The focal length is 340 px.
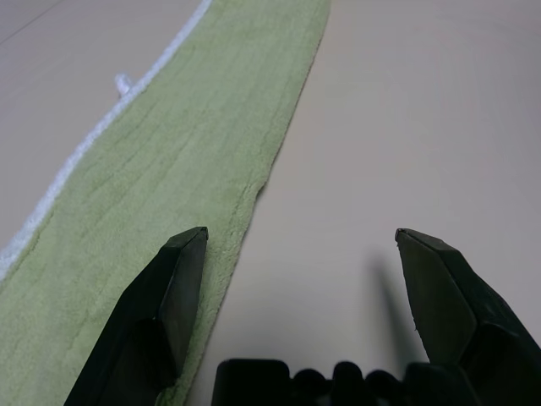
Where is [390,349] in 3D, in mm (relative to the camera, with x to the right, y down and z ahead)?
(48, 58, 133)

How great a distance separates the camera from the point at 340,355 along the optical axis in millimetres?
135

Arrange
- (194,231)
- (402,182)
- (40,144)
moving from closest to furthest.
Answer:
(194,231)
(402,182)
(40,144)

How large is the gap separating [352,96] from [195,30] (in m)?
0.162

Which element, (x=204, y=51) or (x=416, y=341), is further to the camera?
(x=204, y=51)

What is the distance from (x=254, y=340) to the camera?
14.3 cm

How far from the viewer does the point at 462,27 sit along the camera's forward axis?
9.89 inches

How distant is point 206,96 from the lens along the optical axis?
0.232 metres

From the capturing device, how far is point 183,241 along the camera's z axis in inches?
4.19

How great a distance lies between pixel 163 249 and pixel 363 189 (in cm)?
11.7

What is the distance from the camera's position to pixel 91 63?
311 millimetres

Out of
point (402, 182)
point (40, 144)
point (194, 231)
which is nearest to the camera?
point (194, 231)

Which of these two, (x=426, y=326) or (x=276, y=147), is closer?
(x=426, y=326)

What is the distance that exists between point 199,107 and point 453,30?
20.1 cm

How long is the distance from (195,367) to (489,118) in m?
0.206

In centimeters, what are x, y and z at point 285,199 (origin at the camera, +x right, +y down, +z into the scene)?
(0.8, -0.3, 18.4)

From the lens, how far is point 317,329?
0.142 metres

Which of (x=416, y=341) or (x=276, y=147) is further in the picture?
(x=276, y=147)

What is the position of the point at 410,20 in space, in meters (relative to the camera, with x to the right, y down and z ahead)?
(0.114, -0.150, 0.269)

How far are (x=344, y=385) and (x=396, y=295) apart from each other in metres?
0.094

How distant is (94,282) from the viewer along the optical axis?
0.496 feet

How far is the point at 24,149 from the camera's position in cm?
24.9

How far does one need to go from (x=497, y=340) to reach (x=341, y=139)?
0.496 feet
